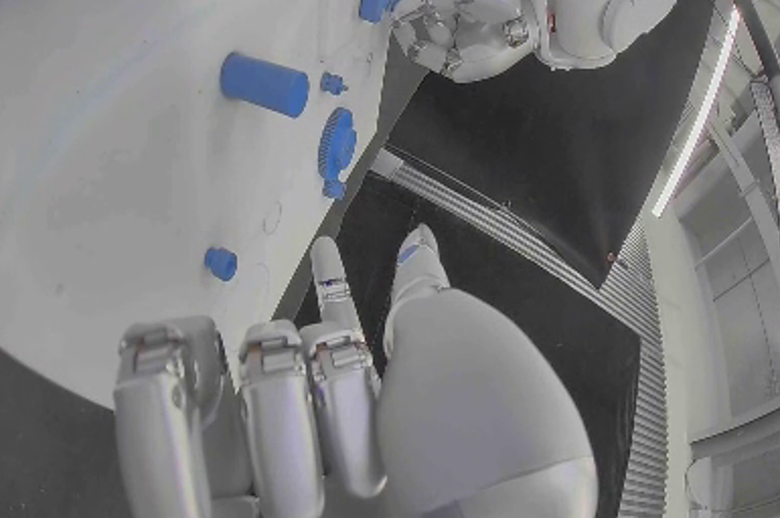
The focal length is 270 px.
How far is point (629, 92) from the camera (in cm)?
66.1
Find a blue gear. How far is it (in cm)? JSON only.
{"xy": [337, 150], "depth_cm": 24.6}
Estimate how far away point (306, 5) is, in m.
0.128
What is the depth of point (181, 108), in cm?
7.4
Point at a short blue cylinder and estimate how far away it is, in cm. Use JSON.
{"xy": [266, 81], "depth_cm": 8.9}
